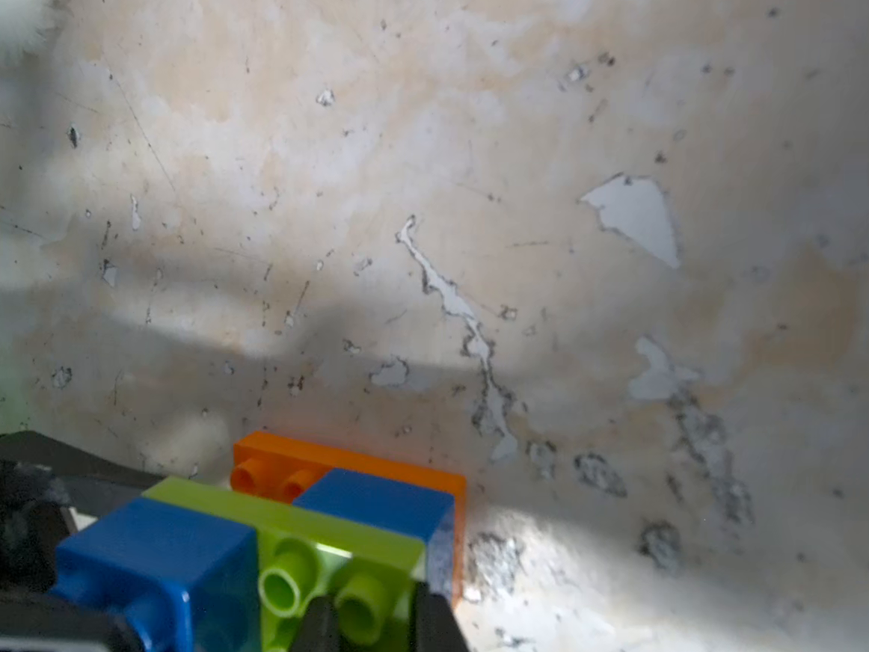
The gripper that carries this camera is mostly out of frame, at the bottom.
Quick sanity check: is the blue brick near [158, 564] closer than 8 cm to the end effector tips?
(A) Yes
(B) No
A
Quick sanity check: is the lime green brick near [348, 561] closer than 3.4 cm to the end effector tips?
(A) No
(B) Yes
B
